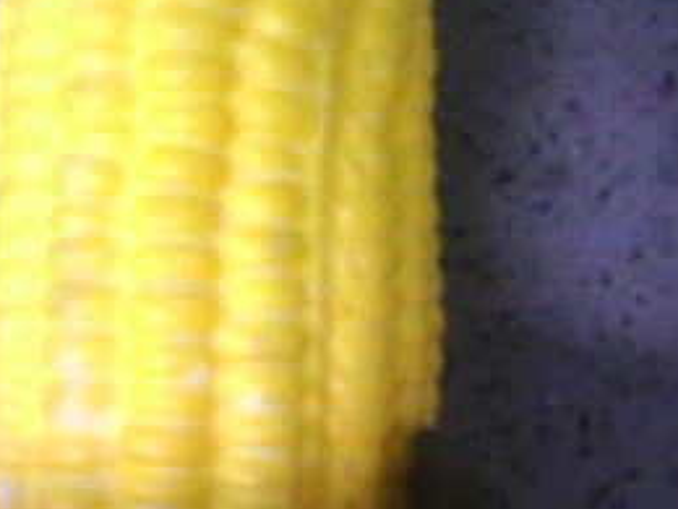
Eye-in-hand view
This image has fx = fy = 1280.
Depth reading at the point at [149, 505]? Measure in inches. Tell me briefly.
Approximately 3.9 inches.
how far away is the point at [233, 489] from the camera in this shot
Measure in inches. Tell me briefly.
That's 4.0 inches.
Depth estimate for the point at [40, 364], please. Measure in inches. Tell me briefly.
Its depth is about 4.3 inches.
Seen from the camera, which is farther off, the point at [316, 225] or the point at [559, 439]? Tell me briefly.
The more distant is the point at [559, 439].
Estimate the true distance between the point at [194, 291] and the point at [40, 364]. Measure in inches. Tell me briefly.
Straight line: 0.6 inches.
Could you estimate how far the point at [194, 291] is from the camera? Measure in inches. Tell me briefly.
It's about 4.2 inches away.
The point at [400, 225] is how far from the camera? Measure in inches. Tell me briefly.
Somewhere near 4.6 inches.
